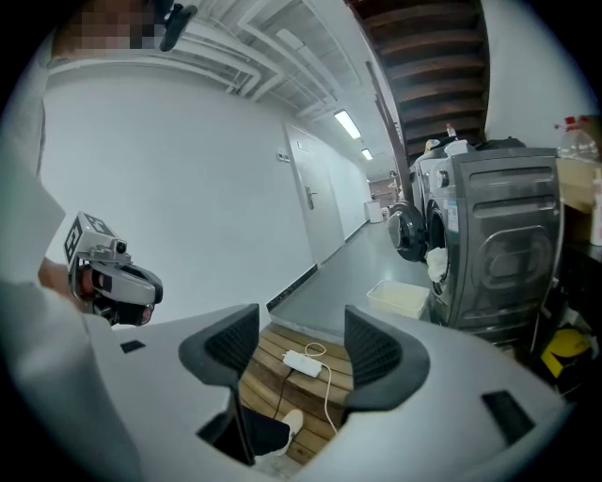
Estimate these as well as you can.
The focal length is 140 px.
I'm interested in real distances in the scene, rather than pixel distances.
**How far is the point at <240, 174> away from the point at <381, 139>?**
14.3 ft.

**I'd like the distance from the camera to the point at <286, 137>.**
5.5 ft.

**quick check: the point at <364, 272> or the point at <170, 206> closer to cam?**
The point at <170, 206>.

